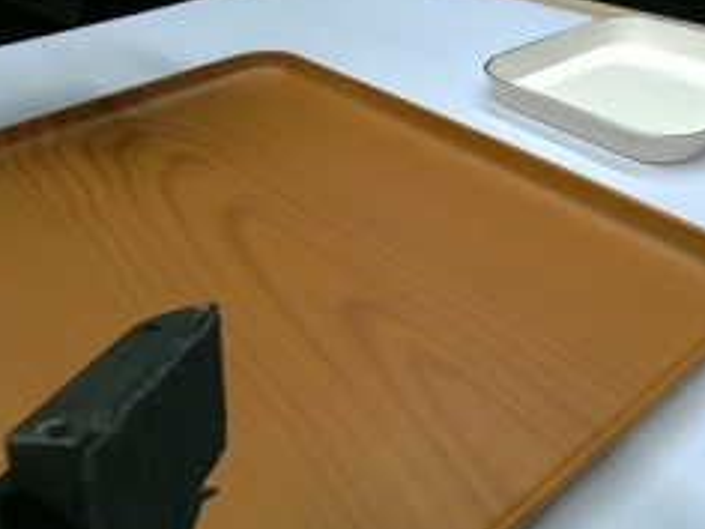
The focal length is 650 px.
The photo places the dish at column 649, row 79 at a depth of 0.392 m.
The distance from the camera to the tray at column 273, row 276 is 0.278 m.
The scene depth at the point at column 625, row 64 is 0.414 m.
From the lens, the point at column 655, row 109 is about 0.362 m away.
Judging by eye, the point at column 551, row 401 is 0.205 m from the camera.
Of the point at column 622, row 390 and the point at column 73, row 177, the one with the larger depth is the point at column 73, row 177.
